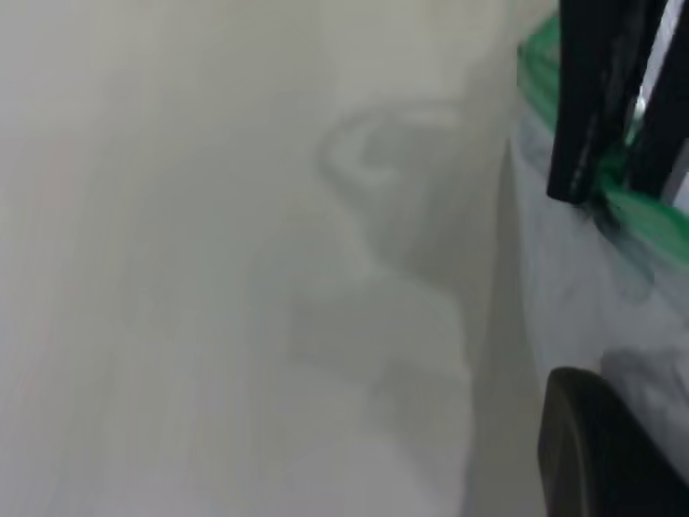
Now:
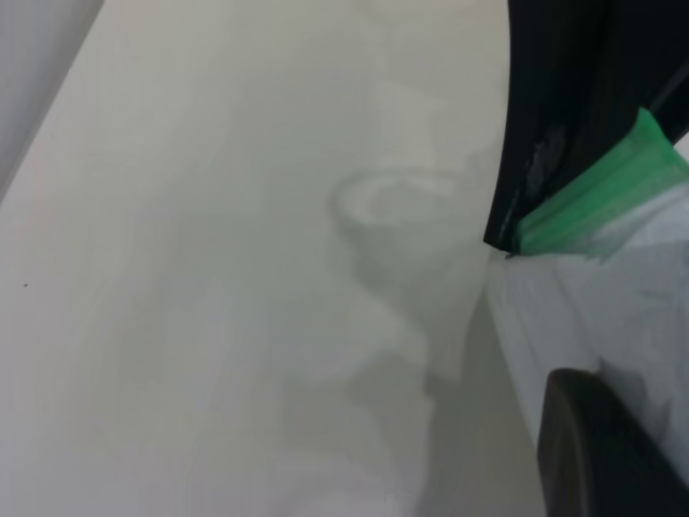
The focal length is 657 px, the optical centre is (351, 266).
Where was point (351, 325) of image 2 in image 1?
[332, 230]
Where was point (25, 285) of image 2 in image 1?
out of view
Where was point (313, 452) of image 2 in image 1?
[309, 367]
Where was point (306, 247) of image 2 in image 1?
[273, 151]
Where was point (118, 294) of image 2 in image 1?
[82, 230]
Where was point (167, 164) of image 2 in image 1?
[109, 79]
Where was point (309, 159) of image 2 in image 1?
[263, 51]
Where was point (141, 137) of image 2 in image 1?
[76, 53]
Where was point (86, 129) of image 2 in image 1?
[16, 54]
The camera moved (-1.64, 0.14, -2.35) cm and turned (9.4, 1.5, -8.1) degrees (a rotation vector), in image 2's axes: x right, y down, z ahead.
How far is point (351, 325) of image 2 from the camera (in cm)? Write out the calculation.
In image 1: (332, 230)
Lens distortion: small
Corrected for the turn = (332, 230) rotated by (-9.4, -1.5, 8.1) degrees = (312, 334)
Shift in x = 312 - 351 = -39 px
Pixels from centre = 312 - 351 = -39 px
Depth = (focal length × move right - pixels from centre × move ahead) / shift = (657 × (-1.64) - (-39) × (-2.35)) / (-39) = (-1077.48 - 91.65) / (-39) = -1169.13 / (-39) = 30.0 cm
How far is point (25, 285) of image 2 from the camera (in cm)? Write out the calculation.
In image 1: out of view, so can't triangulate
Estimated depth ≈ 32.0 cm
